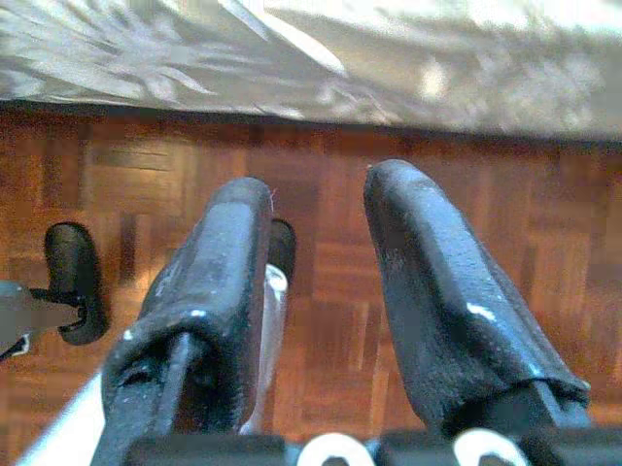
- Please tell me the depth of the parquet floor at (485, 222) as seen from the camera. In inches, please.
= 27.7
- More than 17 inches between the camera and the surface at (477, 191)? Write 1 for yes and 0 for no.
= 1
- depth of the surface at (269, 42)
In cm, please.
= 30.8
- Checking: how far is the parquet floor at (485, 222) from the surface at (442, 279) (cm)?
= 71.0
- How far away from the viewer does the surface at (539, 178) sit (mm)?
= 697
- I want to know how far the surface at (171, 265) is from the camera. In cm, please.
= 6.5
